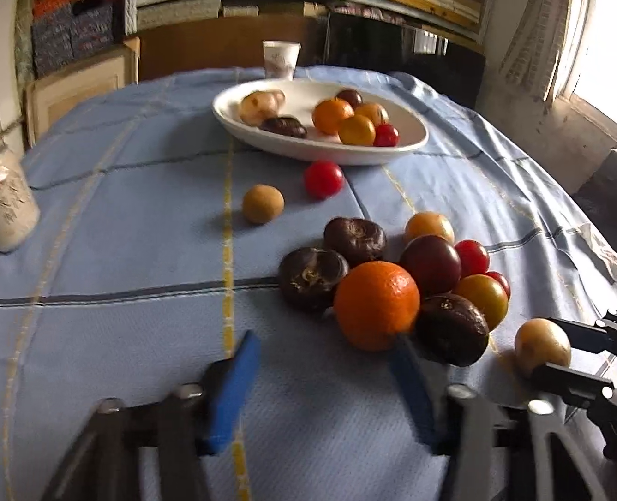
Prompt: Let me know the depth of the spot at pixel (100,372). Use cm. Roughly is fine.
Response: 11 cm.

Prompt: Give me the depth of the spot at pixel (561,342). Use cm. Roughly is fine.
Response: 11 cm.

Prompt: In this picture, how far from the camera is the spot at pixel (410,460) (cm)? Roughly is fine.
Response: 10 cm.

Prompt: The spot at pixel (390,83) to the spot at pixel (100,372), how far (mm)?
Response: 756 mm.

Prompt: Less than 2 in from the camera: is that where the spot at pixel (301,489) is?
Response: No.

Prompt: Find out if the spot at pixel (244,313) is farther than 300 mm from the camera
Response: No.

